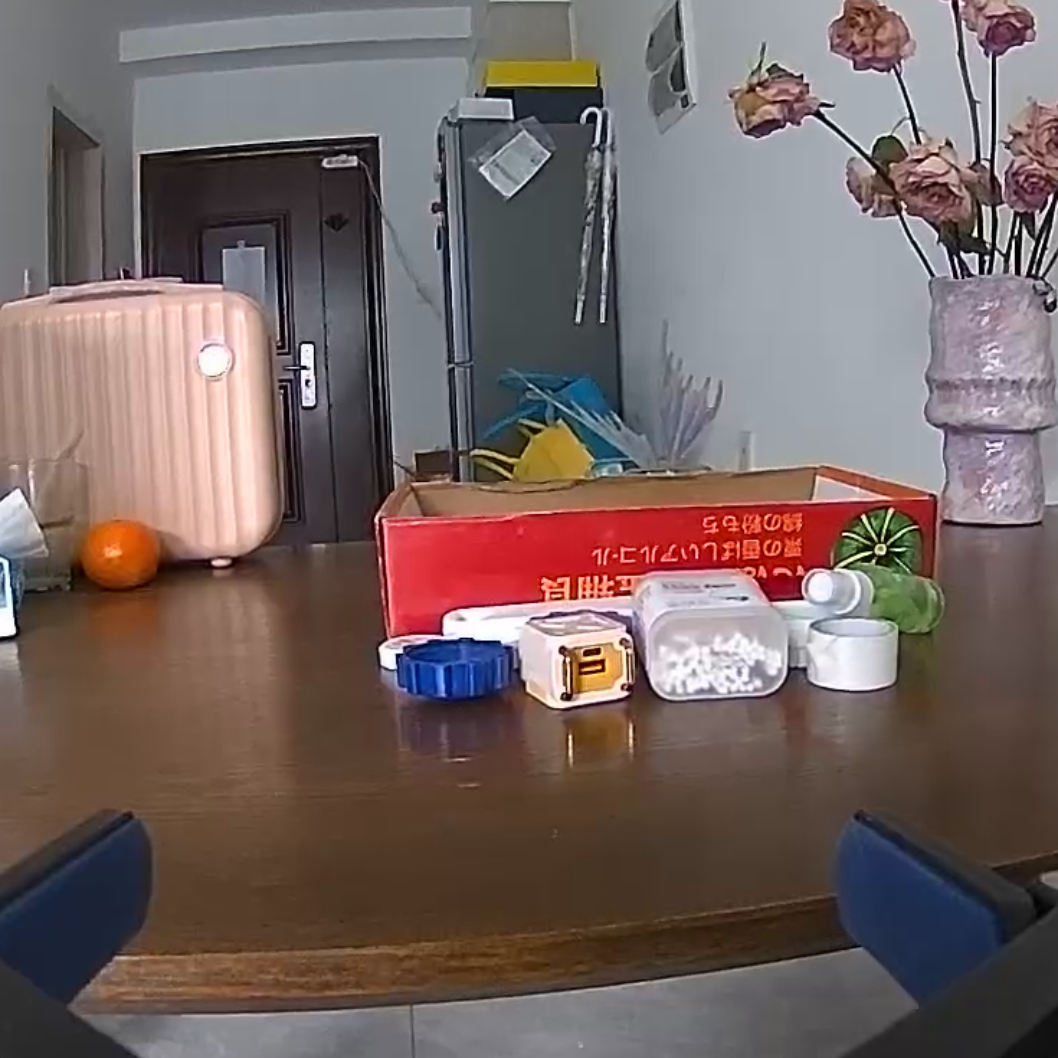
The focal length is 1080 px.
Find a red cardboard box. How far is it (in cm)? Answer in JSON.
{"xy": [451, 544], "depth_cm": 58.2}
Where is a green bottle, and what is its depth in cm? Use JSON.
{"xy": [860, 589], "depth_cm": 48.1}
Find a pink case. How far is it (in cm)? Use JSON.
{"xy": [156, 382], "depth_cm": 84.5}
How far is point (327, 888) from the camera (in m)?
0.301
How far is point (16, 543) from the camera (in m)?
0.659
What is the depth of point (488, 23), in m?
3.923
